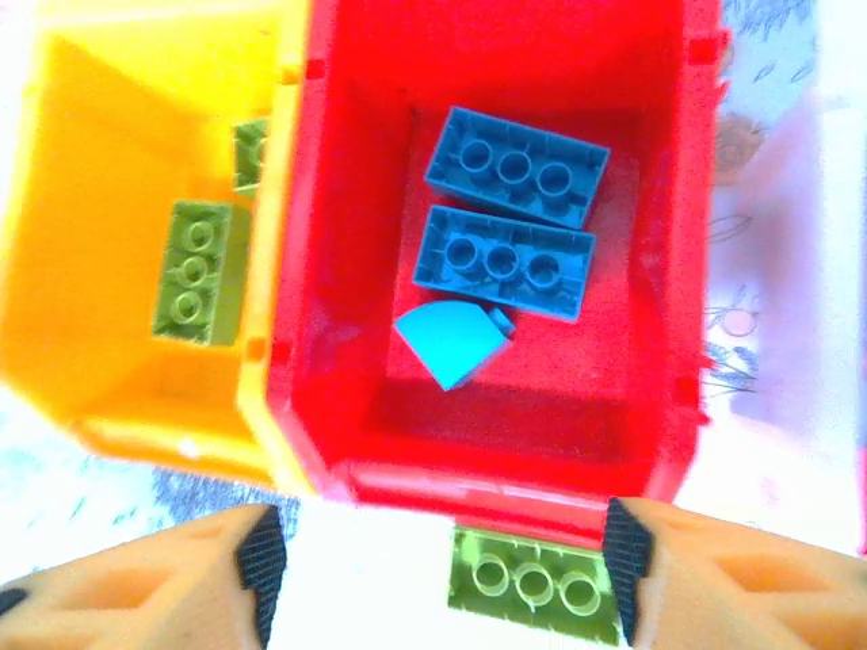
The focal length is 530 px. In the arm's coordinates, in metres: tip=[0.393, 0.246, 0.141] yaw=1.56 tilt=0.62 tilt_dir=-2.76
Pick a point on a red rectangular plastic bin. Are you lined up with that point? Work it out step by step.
Red rectangular plastic bin: pixel (474, 477)
Spot straight below the gripper: (514, 458)
Offset right in the image ≈ -0.012 m
Offset up in the image ≈ -0.005 m
Image right, in the arm's axes = (cos(yaw), sin(yaw)) = (cos(1.56), sin(1.56)) = (0.011, 1.000)
Image up, in the arm's axes = (-sin(yaw), cos(yaw)) = (-1.000, 0.011)
Move = offset right · image right + offset up · image up = -0.012 · (0.011, 1.000) + (-0.005) · (-1.000, 0.011) = (0.005, -0.012) m
Goal = tip + move = (0.393, 0.246) + (0.005, -0.012) = (0.398, 0.234) m
Distance to move = √(0.005² + (-0.012)²) = 0.013 m
Lined up (within 0.02 m)? 0.013 < 0.02, so yes
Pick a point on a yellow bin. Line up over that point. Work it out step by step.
Yellow bin: pixel (81, 270)
Spot straight below the gripper: (514, 458)
Offset right in the image ≈ -0.174 m
Offset up in the image ≈ 0.076 m
Image right, in the arm's axes = (cos(yaw), sin(yaw)) = (cos(1.56), sin(1.56)) = (0.011, 1.000)
Image up, in the arm's axes = (-sin(yaw), cos(yaw)) = (-1.000, 0.011)
Move = offset right · image right + offset up · image up = -0.174 · (0.011, 1.000) + 0.076 · (-1.000, 0.011) = (-0.078, -0.173) m
Goal = tip + move = (0.393, 0.246) + (-0.078, -0.173) = (0.315, 0.073) m
Distance to move = √((-0.078)² + (-0.173)²) = 0.190 m
Lined up before moving (within 0.02 m)? 0.190 ≥ 0.02, so no
